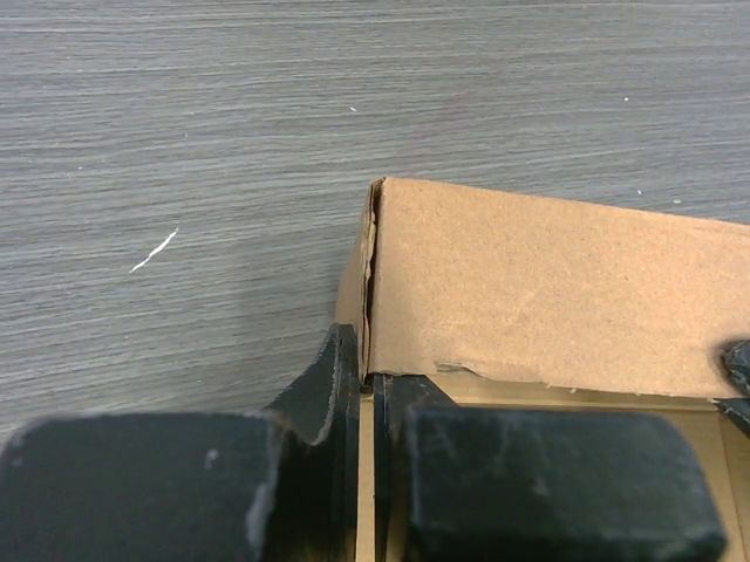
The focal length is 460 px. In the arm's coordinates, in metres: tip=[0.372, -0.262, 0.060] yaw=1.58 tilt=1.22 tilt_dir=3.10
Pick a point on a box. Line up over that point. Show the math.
Box: at (517, 299)
Where the gripper would land: (365, 339)
Gap right in the image ≈ 0.031 m
Gap up in the image ≈ 0.001 m
Image right, in the arm's axes = (cos(yaw), sin(yaw)) = (cos(1.58), sin(1.58)) = (-0.009, 1.000)
Image up, in the arm's axes = (-sin(yaw), cos(yaw)) = (-1.000, -0.009)
Move = gap right × image right + gap up × image up = 0.031 × (-0.009, 1.000) + 0.001 × (-1.000, -0.009) = (-0.001, 0.031) m
Goal = tip + move = (0.372, -0.262) + (-0.001, 0.031) = (0.371, -0.231) m
Distance to move = √((-0.001)² + 0.031²) = 0.031 m
Lined up before the move (within 0.02 m)? 0.031 ≥ 0.02, so no
